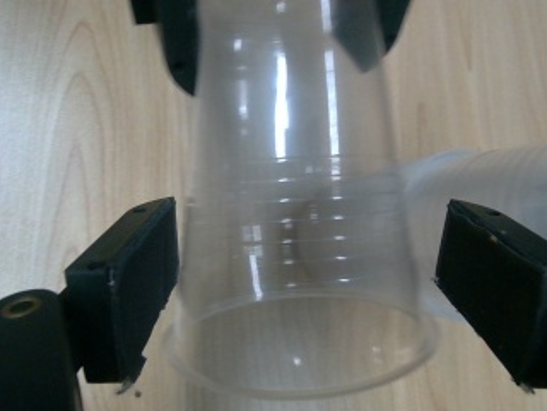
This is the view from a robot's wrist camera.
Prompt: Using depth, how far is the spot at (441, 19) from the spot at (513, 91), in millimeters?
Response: 89 millimeters

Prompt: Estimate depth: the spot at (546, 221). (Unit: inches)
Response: 4.0 inches

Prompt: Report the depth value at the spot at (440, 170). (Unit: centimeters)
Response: 14.4 centimeters

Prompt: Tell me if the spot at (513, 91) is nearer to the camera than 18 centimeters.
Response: no

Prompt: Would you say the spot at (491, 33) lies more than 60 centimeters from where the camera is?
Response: no

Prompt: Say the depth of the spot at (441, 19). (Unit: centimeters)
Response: 29.2 centimeters

